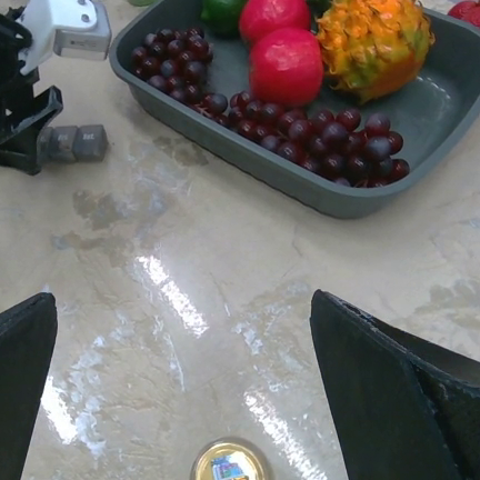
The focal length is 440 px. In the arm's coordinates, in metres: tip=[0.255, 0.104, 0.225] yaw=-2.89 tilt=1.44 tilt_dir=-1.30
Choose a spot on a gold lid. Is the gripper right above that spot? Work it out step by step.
Gold lid: pixel (230, 472)
Spot straight below the gripper: (216, 421)
Error right in the picture ≈ 0.012 m
Error up in the picture ≈ -0.042 m
Picture right, in the arm's axes = (cos(yaw), sin(yaw)) = (cos(-2.89), sin(-2.89)) = (-0.969, -0.249)
Picture up, in the arm's axes = (-sin(yaw), cos(yaw)) = (0.249, -0.969)
Move = error right × picture right + error up × picture up = 0.012 × (-0.969, -0.249) + (-0.042) × (0.249, -0.969) = (-0.022, 0.038) m
Goal = tip + move = (0.255, 0.104) + (-0.022, 0.038) = (0.233, 0.142) m
Distance to move = √((-0.022)² + 0.038²) = 0.044 m
Lined up (within 0.02 m)? 0.044 ≥ 0.02, so no
